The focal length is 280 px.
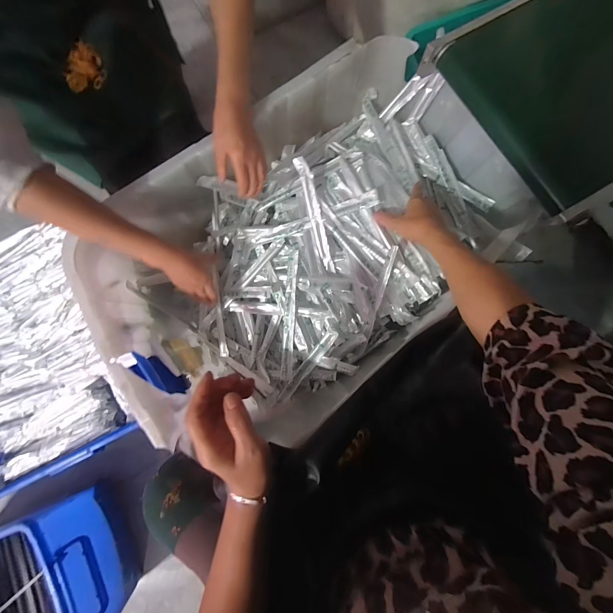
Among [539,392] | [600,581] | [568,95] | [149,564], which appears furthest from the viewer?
[149,564]

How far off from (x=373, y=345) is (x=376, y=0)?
2.954 ft

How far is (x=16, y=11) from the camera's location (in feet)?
1.374

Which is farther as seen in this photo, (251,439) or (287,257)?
(287,257)

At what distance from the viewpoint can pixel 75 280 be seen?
1.411ft

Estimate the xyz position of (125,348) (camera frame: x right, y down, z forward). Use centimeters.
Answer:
(-30.0, 7.0, 46.1)

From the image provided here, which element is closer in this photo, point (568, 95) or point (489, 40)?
point (489, 40)

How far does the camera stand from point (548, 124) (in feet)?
2.367

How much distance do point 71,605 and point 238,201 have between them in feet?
2.917

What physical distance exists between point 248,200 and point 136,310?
1.022ft

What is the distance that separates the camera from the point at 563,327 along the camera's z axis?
28.3 centimetres

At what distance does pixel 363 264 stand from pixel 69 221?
480 mm

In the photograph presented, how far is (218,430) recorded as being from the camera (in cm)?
28.2

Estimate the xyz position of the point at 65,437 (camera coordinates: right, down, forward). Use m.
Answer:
(-0.548, 0.298, 0.634)

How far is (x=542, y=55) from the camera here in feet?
2.047

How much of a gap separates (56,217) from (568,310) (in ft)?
4.156

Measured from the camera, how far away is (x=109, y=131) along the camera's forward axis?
48.6 centimetres

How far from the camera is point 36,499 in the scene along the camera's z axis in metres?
0.844

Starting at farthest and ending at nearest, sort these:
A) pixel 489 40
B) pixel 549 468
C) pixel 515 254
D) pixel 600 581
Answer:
pixel 489 40
pixel 515 254
pixel 549 468
pixel 600 581

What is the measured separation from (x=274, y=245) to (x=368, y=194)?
0.217 metres

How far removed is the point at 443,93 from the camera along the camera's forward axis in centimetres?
53.6

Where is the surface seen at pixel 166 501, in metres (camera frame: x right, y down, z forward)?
(-0.187, 0.260, 0.373)

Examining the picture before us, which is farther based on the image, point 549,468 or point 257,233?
point 257,233
